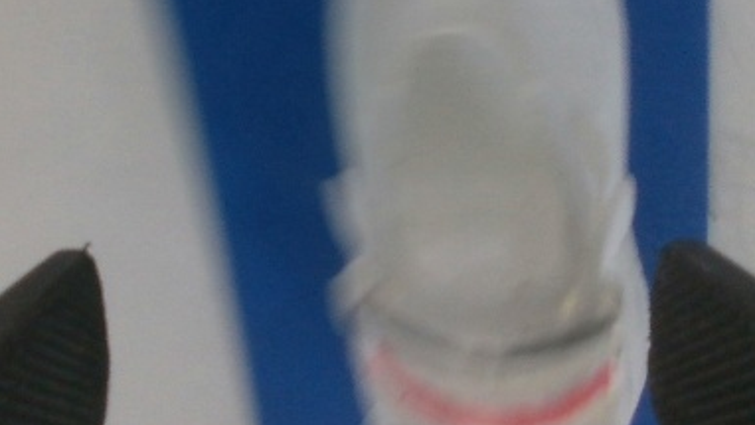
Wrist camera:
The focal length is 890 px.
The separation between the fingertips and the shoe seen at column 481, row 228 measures 8.2 cm.
